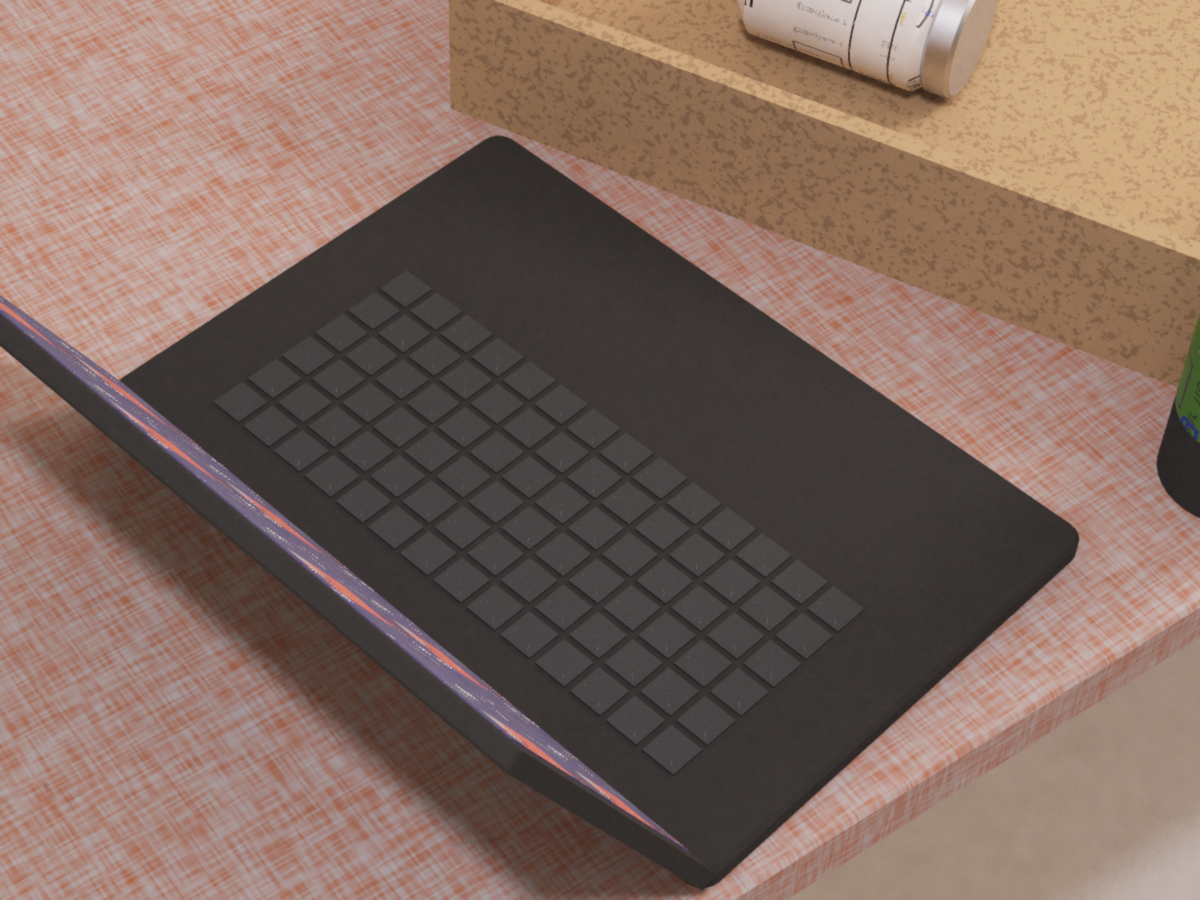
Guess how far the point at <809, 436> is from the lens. 107.2 cm.
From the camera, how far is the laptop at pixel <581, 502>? 104.4 cm.
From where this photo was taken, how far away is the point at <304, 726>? 98.3 cm.
